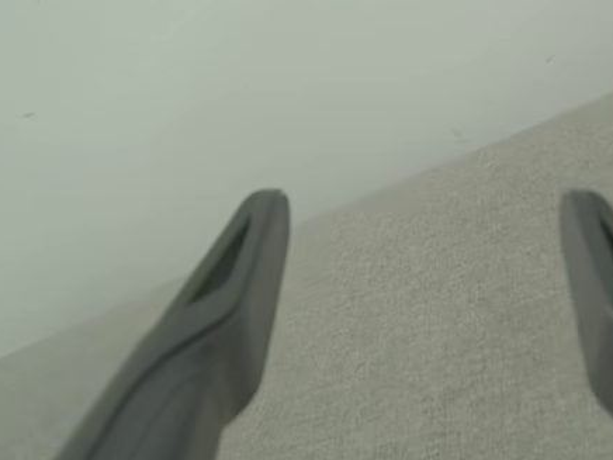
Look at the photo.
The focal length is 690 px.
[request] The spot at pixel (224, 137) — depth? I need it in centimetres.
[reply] 69.6 centimetres, roughly.
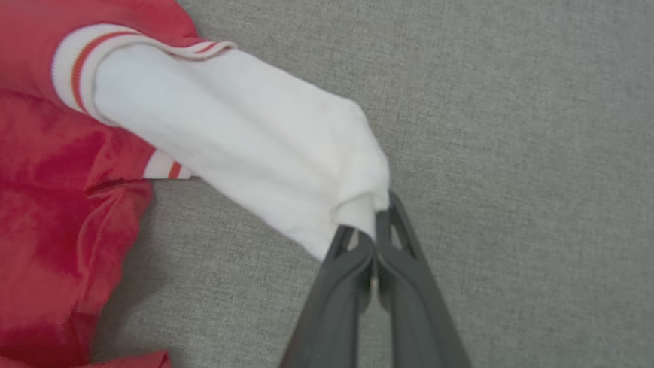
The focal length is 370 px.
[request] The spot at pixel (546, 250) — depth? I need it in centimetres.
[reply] 16.0 centimetres, roughly.
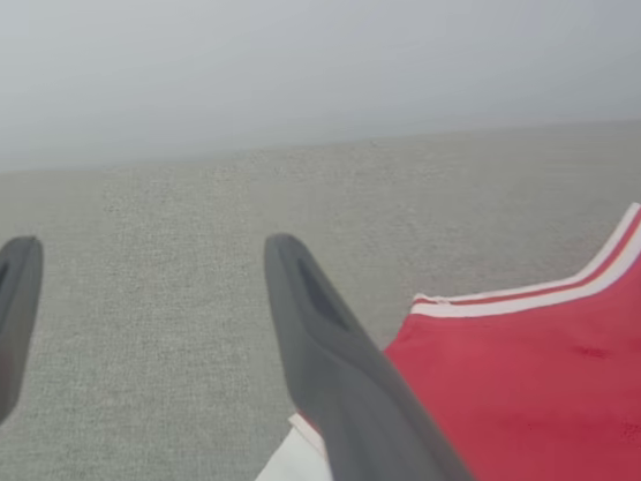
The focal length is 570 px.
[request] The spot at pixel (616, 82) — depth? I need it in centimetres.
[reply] 65.7 centimetres, roughly.
